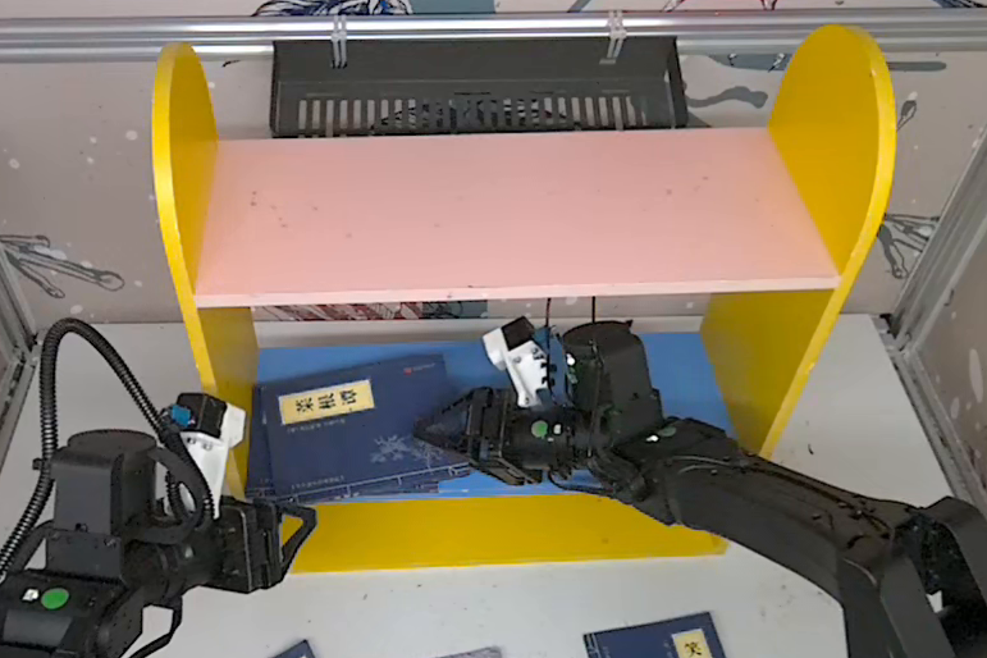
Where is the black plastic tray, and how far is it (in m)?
(353, 96), 0.955 m
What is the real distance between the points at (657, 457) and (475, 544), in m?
0.35
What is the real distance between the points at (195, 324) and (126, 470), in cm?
15.4
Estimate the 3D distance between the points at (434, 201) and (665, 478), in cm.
28.7
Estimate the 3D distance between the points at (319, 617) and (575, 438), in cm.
35.1
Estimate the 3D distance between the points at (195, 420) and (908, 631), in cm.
48.3
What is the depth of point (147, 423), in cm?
67.5
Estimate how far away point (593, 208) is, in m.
0.76
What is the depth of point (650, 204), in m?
0.76
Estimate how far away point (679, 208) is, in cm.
76.2
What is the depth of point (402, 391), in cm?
92.5
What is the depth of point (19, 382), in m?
1.24
